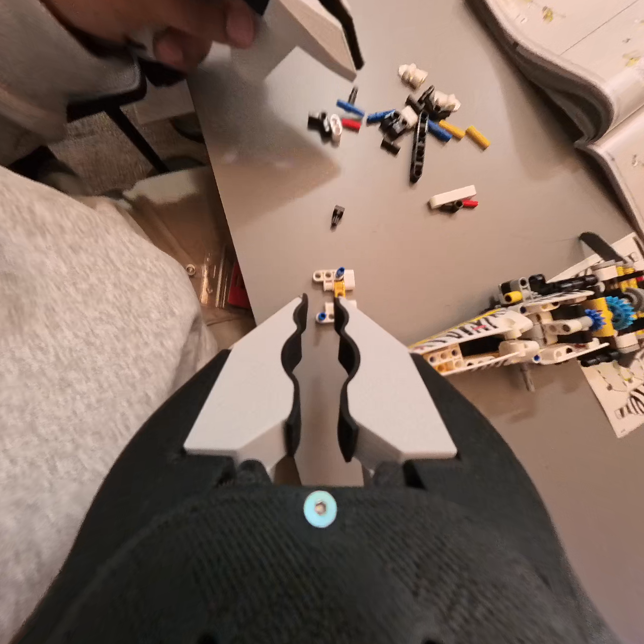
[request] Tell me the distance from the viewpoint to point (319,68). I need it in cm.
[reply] 22.3 cm
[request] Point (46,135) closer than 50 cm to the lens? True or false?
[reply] true
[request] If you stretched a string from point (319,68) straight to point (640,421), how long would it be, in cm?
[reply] 40.0 cm
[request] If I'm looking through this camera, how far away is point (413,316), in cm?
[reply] 22.0 cm
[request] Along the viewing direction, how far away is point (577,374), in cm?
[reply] 22.8 cm
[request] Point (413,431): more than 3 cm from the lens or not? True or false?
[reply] true
